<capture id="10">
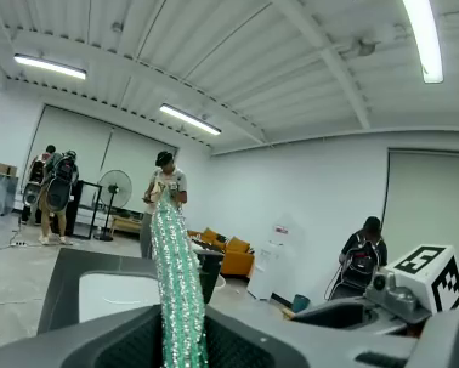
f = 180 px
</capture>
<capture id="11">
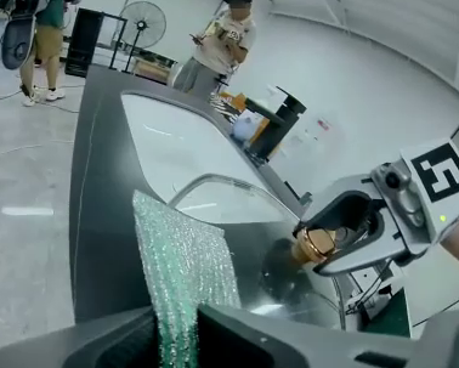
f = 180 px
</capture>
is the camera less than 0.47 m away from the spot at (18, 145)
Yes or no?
no
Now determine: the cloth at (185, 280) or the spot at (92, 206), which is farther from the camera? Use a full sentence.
Between the cloth at (185, 280) and the spot at (92, 206), the one lying at greater depth is the spot at (92, 206).
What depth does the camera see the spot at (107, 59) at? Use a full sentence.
From the lens, the spot at (107, 59) is about 2.56 m away.
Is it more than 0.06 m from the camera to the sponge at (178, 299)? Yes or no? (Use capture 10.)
yes
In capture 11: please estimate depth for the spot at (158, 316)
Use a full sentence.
As far as I can tell, the spot at (158, 316) is 0.07 m from the camera.
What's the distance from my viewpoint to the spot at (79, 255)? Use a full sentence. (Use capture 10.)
The distance from the camera to the spot at (79, 255) is 0.50 m.
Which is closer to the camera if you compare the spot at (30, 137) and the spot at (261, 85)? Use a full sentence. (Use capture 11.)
Looking at the spot at (30, 137) and the spot at (261, 85), the camera sits closer to the spot at (30, 137).
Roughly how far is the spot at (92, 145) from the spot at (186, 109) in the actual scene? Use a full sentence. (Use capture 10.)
Going straight from the spot at (92, 145) to the spot at (186, 109) covers 2.28 m.
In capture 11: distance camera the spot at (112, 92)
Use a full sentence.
The depth of the spot at (112, 92) is 0.36 m.
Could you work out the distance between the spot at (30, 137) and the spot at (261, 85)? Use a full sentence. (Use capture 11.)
Going straight from the spot at (30, 137) to the spot at (261, 85) covers 3.90 m.
